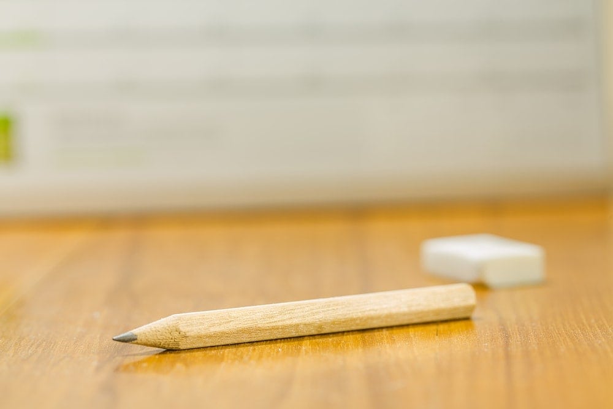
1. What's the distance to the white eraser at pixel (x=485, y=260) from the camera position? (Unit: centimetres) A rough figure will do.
30cm
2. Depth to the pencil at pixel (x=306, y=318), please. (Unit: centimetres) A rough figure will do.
24cm
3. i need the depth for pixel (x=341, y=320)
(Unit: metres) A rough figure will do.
0.25m
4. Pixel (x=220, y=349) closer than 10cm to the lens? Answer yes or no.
no
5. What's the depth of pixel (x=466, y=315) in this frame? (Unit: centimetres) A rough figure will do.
26cm
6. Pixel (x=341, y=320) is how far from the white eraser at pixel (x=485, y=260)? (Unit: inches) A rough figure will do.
3in
